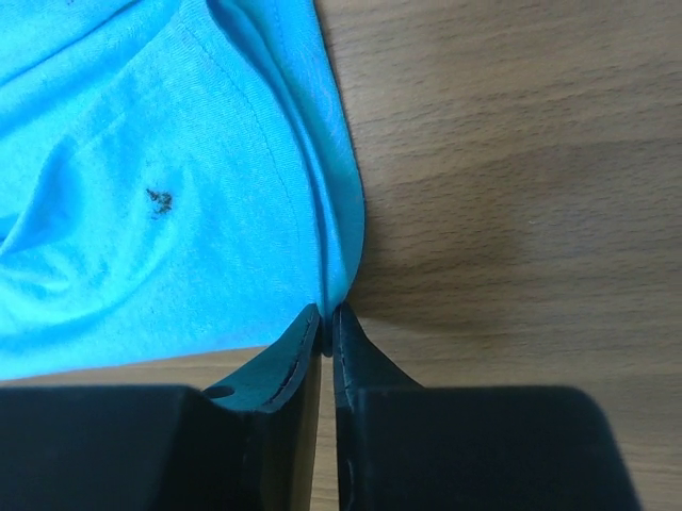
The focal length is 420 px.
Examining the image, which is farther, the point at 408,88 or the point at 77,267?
the point at 77,267

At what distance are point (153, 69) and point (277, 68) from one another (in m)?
0.043

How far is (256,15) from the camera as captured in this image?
0.401 ft

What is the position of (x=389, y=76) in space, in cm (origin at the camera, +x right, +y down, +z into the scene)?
(1.3, -5.1, 11.8)

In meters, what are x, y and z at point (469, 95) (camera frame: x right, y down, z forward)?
(0.034, -0.045, 0.114)

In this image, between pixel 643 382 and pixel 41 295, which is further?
pixel 41 295

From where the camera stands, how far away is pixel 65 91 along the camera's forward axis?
149 mm

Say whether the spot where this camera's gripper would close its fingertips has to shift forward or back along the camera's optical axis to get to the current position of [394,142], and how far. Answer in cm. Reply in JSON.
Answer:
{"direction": "back", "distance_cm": 2.4}

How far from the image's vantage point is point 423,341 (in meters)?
0.151

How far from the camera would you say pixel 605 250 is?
120 millimetres

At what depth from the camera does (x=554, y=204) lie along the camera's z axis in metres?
0.119

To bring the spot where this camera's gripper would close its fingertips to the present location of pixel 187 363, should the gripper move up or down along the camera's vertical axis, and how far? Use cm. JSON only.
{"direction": "down", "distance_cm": 3.0}

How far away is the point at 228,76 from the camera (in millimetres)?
131

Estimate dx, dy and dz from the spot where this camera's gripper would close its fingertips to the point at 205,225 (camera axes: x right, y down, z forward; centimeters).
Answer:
(-4.5, -3.1, 0.5)

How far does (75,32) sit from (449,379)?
0.176m

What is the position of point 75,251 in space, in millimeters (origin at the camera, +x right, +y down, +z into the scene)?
(-115, -3, 179)

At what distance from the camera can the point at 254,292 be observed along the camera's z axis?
0.521ft

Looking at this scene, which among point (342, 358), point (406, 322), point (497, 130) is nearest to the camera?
point (342, 358)

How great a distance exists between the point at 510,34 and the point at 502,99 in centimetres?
1.6

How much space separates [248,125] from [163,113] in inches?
1.25

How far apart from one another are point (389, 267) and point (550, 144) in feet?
0.199

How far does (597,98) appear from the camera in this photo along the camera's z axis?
0.106m

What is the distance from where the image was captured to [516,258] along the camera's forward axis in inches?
5.05

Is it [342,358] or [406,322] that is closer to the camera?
[342,358]

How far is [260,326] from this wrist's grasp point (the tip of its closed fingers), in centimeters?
3.2

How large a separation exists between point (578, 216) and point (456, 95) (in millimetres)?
48

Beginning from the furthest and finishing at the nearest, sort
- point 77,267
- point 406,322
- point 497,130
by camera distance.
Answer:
point 77,267 > point 406,322 > point 497,130
